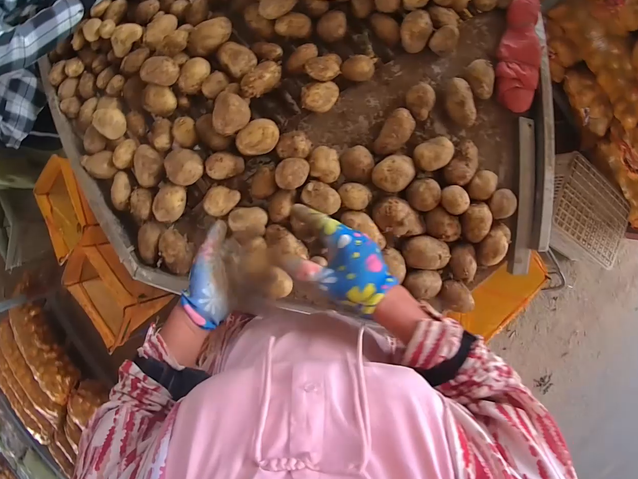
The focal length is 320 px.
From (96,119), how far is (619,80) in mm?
1668

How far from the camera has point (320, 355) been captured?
0.339 metres

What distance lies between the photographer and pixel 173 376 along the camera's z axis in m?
0.337

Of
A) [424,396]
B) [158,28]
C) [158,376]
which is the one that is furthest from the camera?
[158,28]

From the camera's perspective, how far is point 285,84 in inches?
19.68

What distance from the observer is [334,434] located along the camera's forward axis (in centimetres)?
20.6

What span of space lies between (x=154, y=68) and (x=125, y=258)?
33.4 centimetres

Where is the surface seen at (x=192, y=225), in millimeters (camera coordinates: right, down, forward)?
(-225, -23, 528)

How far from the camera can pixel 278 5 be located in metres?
0.410

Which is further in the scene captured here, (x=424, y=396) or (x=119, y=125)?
(x=119, y=125)

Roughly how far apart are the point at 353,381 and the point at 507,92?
538 millimetres

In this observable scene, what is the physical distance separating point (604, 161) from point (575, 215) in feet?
1.607

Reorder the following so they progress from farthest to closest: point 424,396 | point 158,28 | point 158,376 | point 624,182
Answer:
point 624,182 → point 158,28 → point 158,376 → point 424,396

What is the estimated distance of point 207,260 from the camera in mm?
377

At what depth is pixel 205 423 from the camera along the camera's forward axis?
0.206 m

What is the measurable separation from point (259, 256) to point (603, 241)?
5.061 feet

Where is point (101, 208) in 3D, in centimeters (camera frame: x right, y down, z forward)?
(-41.9, -5.4, 49.4)

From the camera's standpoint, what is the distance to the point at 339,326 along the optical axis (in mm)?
389

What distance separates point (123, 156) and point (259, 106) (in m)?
0.262

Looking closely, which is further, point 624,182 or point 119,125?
point 624,182

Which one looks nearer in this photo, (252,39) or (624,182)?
(252,39)

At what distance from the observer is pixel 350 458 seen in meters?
0.186

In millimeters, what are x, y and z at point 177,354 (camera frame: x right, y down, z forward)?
(-189, 150, 364)
